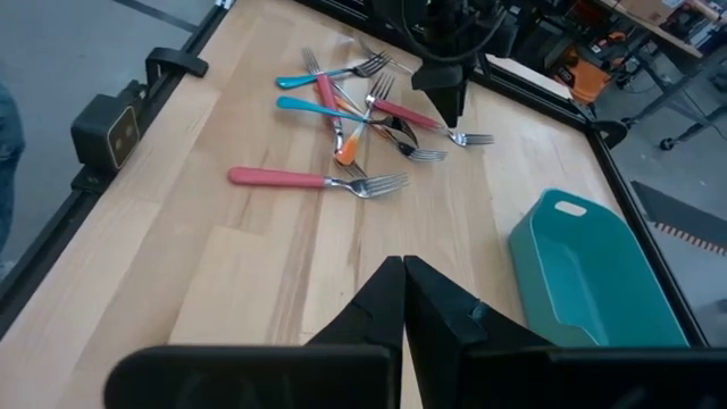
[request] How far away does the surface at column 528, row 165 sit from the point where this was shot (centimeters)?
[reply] 61.0 centimetres, roughly.
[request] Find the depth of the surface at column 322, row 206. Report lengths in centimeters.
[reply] Somewhere near 38.9 centimetres.
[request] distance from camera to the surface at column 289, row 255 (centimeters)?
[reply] 34.0 centimetres or so.
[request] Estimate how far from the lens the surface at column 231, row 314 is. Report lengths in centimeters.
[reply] Estimated at 29.0 centimetres.
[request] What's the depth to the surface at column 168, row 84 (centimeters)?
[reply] It's about 40.0 centimetres away.
